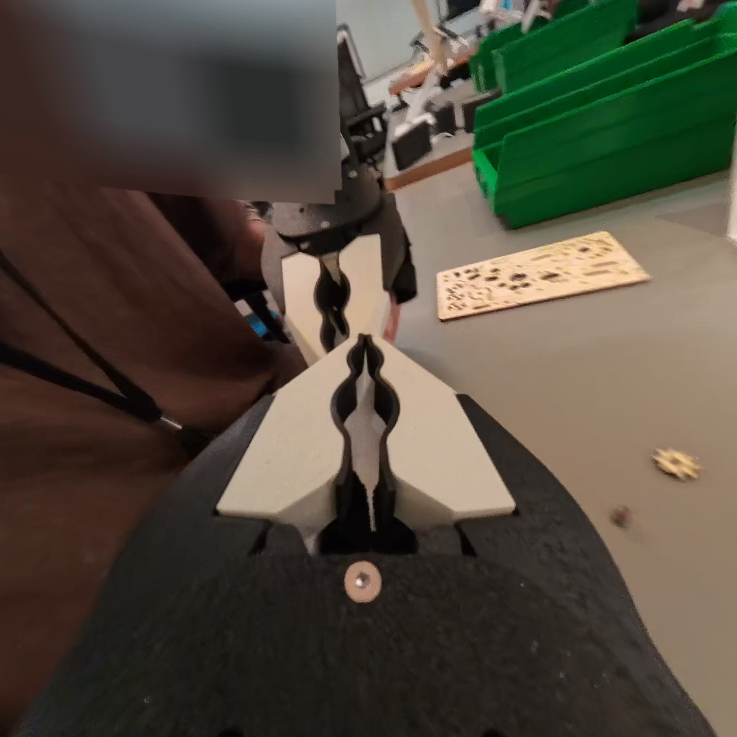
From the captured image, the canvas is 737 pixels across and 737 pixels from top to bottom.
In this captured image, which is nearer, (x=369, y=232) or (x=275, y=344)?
(x=369, y=232)

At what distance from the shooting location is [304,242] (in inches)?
7.63

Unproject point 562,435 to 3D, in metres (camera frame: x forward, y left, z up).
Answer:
(0.189, -0.119, -0.041)

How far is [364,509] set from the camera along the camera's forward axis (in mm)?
198

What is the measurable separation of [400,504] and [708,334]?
255 millimetres

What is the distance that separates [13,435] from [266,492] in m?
0.172

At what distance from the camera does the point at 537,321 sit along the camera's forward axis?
0.261 m

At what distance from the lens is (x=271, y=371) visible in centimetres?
34.6

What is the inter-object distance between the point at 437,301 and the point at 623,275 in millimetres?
158

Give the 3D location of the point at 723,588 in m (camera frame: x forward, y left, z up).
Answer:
(0.125, -0.144, -0.089)

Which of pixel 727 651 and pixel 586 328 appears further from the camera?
pixel 586 328

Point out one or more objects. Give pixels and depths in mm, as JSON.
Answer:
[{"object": "punched wooden sheet", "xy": [538, 275], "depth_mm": 297}]

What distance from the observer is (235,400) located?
0.275 metres

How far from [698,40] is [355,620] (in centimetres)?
68.4

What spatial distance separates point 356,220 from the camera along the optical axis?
0.183 metres

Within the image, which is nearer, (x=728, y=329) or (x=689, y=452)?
(x=689, y=452)

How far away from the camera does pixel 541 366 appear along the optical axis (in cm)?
22.9

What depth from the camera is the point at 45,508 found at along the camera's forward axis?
0.498ft
